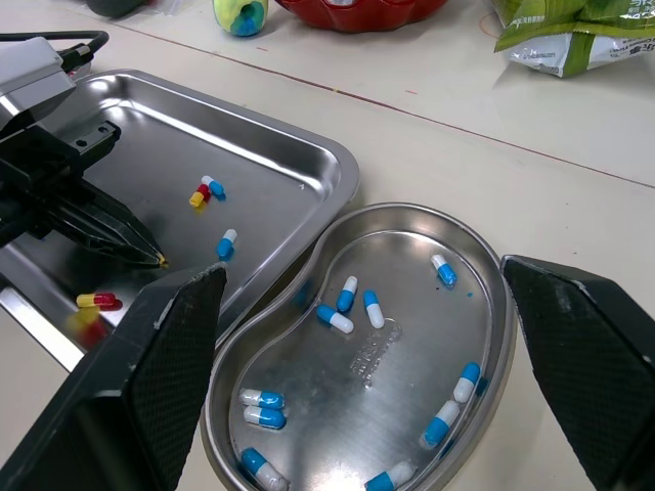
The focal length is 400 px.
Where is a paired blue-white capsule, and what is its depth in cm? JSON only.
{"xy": [444, 271], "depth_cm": 22.5}
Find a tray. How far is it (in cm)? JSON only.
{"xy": [364, 391], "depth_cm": 19.2}
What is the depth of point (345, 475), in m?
0.168
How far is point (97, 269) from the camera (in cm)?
25.2
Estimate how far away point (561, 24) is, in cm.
31.8
